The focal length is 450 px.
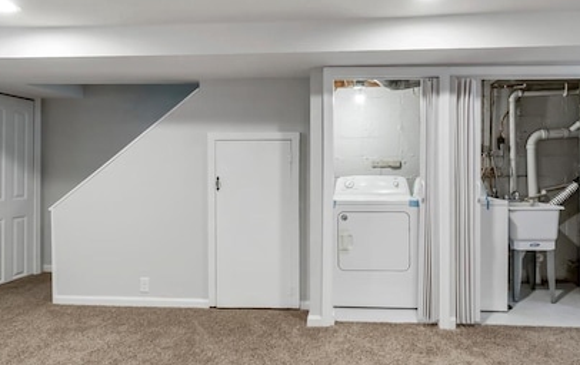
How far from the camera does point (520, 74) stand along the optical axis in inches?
133

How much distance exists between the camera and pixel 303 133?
159 inches

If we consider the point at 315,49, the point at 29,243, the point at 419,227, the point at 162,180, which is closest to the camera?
the point at 315,49

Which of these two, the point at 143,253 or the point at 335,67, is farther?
the point at 143,253

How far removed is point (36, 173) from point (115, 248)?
182 centimetres

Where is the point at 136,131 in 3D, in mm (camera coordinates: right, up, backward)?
(-1759, 592, -5351)

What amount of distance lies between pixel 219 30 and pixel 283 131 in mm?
1186

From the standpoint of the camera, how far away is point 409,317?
3627mm

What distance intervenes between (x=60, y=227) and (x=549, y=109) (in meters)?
5.11

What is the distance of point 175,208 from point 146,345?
1312 mm

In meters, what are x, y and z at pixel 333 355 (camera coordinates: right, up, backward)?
(0.30, -1.16, -3.06)

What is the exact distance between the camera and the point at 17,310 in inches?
165

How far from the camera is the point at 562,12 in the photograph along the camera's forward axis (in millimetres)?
2726

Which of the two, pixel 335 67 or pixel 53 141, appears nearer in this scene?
pixel 335 67

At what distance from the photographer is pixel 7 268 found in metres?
5.09

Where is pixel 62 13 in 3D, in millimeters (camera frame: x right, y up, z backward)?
(-1438, 1078, -2951)

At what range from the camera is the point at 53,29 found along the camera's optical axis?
10.7ft

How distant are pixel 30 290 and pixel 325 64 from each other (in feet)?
12.3

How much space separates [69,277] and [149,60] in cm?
229

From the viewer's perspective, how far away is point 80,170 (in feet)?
17.9

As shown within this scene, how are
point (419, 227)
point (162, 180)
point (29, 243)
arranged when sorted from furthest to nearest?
point (29, 243) → point (162, 180) → point (419, 227)

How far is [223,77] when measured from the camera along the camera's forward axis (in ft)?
13.3

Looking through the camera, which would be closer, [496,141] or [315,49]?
[315,49]
